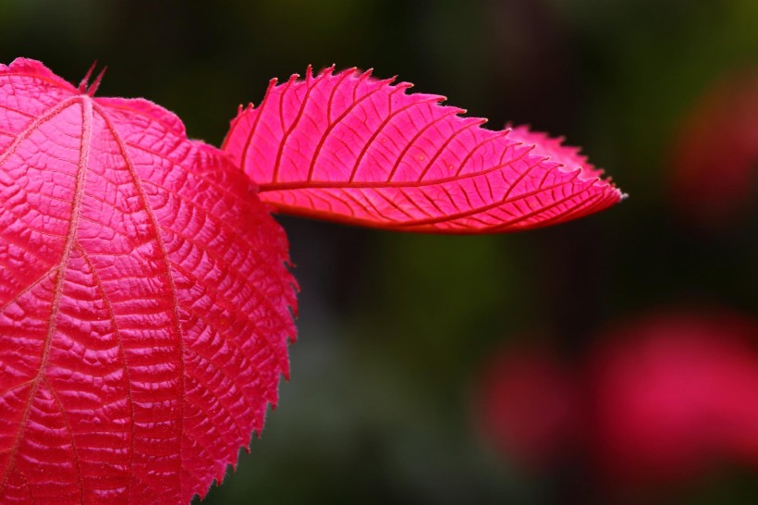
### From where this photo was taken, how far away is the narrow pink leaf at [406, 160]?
23.9 cm

